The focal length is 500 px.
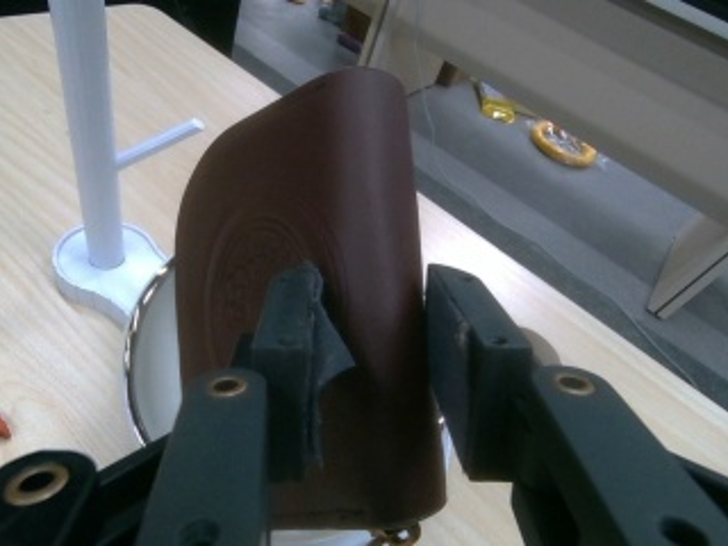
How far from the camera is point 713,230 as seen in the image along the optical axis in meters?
1.50

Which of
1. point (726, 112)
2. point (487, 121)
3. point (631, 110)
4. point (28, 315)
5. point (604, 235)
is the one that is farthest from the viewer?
point (487, 121)

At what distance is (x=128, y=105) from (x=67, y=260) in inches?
8.15

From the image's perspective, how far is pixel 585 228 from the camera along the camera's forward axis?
1.78m

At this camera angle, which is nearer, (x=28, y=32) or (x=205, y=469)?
(x=205, y=469)

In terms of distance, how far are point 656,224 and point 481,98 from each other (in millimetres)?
878

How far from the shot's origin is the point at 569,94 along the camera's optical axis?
1413 millimetres

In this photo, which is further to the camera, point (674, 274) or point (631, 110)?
point (674, 274)

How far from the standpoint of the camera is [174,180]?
1.209ft

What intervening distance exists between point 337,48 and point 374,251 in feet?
7.79

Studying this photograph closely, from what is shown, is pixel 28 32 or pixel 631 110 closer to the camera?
pixel 28 32

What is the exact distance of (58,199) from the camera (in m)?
0.32

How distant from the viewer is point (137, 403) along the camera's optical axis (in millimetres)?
171

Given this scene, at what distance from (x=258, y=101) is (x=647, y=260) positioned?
1669mm

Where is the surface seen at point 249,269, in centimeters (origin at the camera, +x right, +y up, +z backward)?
(-3.2, 0.1, -13.6)

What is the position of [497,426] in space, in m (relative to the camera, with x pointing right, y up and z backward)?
(0.021, -0.024, -0.079)

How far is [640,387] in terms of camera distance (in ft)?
1.21

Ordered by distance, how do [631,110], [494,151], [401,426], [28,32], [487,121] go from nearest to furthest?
[401,426] < [28,32] < [631,110] < [494,151] < [487,121]

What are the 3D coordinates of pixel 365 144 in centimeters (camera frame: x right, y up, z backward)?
(0.0, 2.6, -10.2)

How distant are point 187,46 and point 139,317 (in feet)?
1.48

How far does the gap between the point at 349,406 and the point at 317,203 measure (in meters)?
0.04

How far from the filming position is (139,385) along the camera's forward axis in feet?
0.57

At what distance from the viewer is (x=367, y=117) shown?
0.10 m
